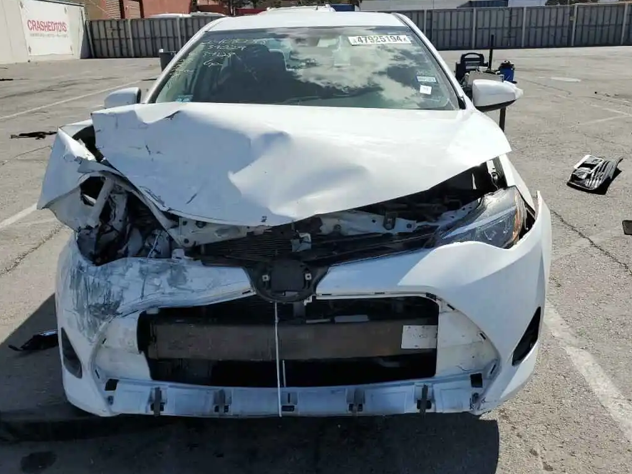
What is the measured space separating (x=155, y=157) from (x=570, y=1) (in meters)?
73.0

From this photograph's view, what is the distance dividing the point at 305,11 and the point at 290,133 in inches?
120

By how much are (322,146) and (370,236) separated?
1.36 ft

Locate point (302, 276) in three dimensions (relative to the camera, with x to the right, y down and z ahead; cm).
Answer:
(-5, 13, 193)

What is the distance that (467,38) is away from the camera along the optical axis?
115 ft

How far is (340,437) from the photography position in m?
2.46

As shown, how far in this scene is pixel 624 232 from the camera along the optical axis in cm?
470

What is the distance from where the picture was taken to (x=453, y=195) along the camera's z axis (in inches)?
94.1

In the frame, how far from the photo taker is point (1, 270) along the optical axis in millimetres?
4271

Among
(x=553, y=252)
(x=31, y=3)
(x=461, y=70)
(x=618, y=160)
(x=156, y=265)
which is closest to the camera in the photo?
(x=156, y=265)

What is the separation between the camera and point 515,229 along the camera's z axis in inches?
87.3

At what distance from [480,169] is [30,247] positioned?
3762 mm

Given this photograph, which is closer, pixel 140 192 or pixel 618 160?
pixel 140 192

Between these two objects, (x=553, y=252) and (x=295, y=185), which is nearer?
(x=295, y=185)

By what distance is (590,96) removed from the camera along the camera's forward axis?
12971 millimetres

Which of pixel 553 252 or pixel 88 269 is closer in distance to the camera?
pixel 88 269

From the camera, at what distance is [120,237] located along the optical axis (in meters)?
2.28

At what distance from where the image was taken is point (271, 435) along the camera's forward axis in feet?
8.15

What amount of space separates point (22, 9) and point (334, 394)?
32.5 metres

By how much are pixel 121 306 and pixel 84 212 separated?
56 centimetres

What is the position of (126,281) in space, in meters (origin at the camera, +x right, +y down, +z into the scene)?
(-0.66, 0.16, 2.02)

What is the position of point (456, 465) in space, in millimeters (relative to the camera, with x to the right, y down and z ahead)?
(562, 913, 2293)

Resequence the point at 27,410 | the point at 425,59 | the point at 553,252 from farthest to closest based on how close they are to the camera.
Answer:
the point at 553,252 > the point at 425,59 > the point at 27,410
